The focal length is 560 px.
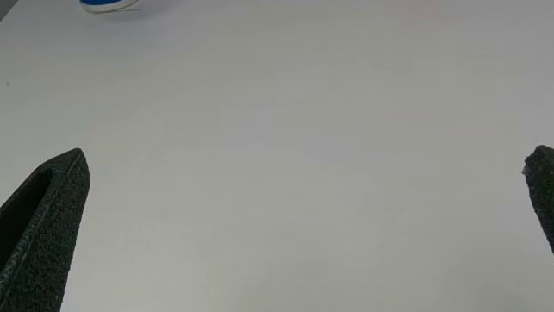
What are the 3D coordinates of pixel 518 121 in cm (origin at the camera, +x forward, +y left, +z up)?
(33.9, -14.6, 2.0)

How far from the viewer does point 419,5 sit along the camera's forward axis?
47.6 cm

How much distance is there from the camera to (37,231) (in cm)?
9.3

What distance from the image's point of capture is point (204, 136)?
35.7cm

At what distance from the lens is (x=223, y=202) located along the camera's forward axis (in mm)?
308

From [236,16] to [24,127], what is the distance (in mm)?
203

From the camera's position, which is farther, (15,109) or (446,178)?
(15,109)

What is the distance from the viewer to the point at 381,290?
252mm

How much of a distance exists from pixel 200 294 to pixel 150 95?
189 mm

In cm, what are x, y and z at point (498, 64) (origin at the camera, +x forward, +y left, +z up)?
(39.2, -15.4, 6.4)

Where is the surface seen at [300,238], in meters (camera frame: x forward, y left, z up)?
(0.283, -0.012, -0.042)

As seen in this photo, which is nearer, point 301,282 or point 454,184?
point 301,282

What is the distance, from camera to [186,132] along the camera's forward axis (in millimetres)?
363

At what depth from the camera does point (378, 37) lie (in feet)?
1.44

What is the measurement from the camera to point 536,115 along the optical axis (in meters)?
0.34

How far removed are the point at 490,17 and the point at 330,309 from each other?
304 millimetres

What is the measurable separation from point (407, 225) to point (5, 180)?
244mm

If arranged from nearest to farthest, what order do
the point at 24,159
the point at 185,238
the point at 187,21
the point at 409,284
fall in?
the point at 409,284 < the point at 185,238 < the point at 24,159 < the point at 187,21

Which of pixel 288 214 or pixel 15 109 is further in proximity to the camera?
pixel 15 109

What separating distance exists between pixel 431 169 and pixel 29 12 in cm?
43.6

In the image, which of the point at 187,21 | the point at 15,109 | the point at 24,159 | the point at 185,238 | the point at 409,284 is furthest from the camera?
the point at 187,21

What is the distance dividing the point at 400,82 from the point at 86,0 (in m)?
0.32

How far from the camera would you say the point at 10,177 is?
0.35m
